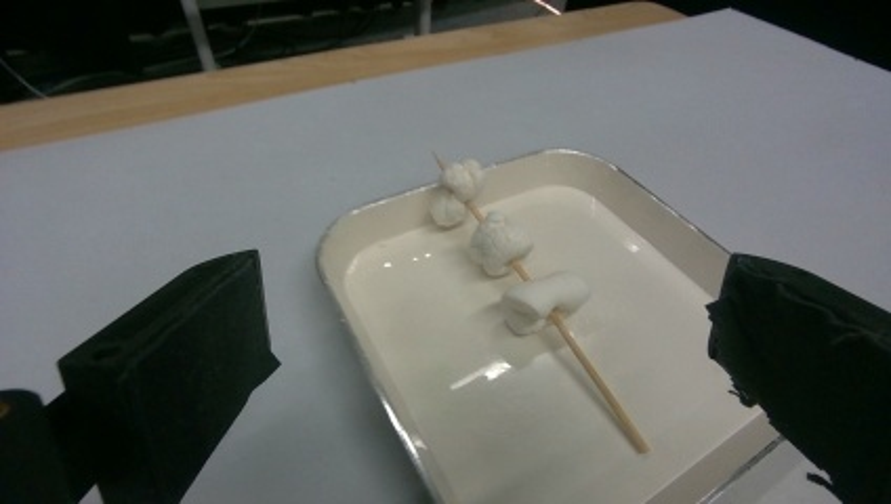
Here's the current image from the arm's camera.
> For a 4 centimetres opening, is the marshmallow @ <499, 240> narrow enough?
yep
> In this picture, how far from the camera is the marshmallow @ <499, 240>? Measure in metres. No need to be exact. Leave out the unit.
0.18
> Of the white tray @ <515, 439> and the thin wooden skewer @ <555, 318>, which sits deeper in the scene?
thin wooden skewer
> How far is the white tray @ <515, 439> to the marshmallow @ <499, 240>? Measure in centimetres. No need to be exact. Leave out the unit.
7
